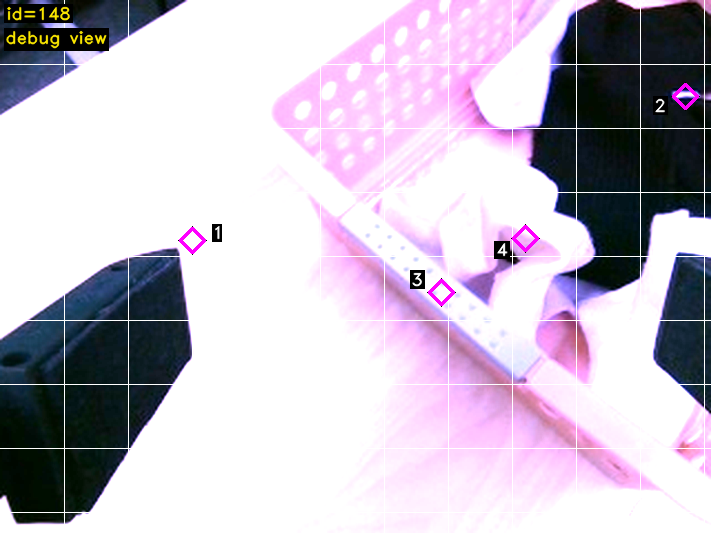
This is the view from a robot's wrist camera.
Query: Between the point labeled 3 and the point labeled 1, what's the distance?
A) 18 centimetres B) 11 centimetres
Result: A
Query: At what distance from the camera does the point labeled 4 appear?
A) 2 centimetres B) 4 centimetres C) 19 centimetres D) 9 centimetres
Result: C
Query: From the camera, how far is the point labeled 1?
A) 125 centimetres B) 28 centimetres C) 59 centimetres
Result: B
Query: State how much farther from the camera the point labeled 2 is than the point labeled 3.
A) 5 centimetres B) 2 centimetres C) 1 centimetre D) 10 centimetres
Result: D
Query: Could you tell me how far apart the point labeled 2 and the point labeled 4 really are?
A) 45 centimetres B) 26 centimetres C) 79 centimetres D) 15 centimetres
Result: D
